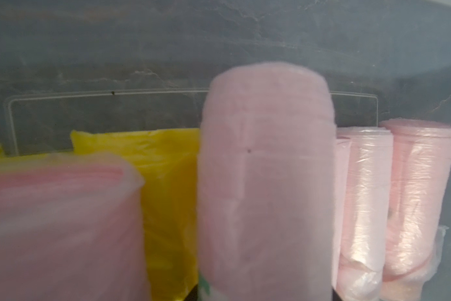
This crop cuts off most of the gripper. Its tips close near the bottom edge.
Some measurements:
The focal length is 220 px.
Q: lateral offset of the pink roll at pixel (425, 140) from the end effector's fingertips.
Right: 4 in
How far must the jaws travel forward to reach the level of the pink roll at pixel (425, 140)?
3 in
